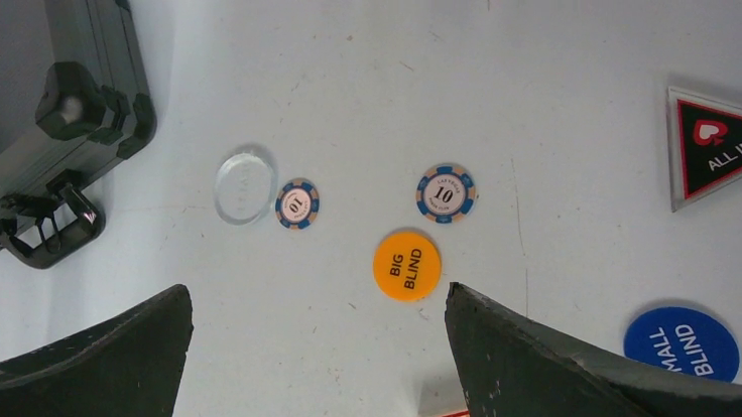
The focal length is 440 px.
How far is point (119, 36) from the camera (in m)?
0.44
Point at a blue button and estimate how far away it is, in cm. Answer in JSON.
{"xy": [681, 341], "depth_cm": 23.2}
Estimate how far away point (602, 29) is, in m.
0.27
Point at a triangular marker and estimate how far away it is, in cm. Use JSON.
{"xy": [708, 140], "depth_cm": 23.2}
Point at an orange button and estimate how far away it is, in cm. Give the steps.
Location: (406, 265)
Opposite edges: (407, 230), (407, 301)
Span in the image = 301 - 230 = 71 px
Real span ≈ 5.1 cm
Depth = focal length * real span / span in the image = 440 * 5.1 / 71 = 31.6 cm
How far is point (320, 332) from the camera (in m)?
0.34
